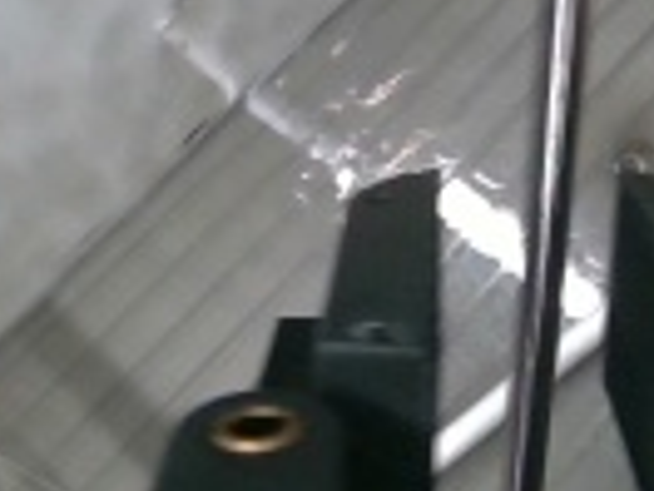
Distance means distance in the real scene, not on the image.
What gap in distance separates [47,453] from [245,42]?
87 mm

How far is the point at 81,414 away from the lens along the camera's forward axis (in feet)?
0.676

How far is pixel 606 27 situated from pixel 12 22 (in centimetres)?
11.3

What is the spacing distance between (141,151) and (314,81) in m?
0.038

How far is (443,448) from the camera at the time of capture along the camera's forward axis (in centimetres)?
18.4

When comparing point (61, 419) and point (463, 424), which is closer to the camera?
point (463, 424)

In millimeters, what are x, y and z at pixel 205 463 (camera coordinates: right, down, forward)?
(-7, 13, 67)

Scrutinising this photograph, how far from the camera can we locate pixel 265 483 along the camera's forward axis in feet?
0.212

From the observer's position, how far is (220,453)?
0.222 feet

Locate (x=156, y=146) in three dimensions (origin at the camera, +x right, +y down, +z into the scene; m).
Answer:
(-0.034, -0.020, 0.218)

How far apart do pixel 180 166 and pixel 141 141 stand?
0.012 meters

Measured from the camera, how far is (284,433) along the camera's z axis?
69 millimetres

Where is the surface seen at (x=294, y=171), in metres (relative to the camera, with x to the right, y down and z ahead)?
(-0.006, -0.015, 0.216)

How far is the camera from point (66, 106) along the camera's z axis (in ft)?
0.648

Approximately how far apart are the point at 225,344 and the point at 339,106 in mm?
54

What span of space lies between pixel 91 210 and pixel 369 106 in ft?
0.192

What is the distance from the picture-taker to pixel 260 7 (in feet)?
0.708

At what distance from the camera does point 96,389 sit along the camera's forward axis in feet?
0.679

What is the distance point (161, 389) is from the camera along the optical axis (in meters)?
0.204
